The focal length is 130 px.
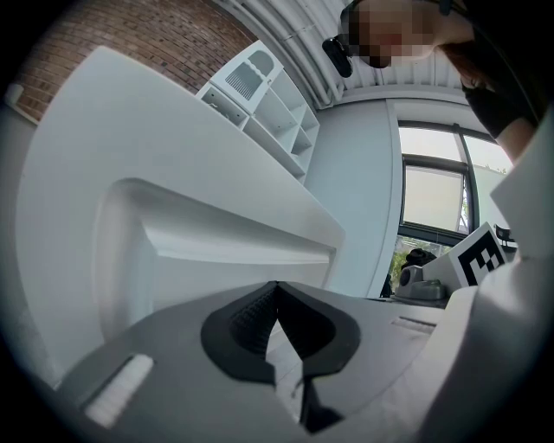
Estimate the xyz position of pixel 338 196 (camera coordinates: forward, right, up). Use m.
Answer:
(1.258, 0.637, 0.226)

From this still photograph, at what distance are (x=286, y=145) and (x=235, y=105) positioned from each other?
51.1 centimetres

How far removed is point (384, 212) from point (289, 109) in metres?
1.338

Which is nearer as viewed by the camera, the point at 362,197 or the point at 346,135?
the point at 362,197

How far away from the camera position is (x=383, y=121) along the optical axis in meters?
1.104

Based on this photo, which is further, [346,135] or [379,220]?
[346,135]

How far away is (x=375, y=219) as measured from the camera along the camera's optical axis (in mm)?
996

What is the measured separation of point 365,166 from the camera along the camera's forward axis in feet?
3.796

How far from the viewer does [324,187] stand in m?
1.385

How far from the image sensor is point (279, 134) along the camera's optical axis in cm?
106.3

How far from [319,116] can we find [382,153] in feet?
4.048

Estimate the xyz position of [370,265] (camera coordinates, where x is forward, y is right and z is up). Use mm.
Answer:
(917, 782, -387)

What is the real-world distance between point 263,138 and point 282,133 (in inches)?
12.60

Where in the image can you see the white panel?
[233, 252]

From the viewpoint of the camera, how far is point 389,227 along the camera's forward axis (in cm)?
89.4

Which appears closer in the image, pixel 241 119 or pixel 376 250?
pixel 241 119

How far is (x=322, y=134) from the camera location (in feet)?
5.238

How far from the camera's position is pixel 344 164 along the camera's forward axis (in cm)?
130.1
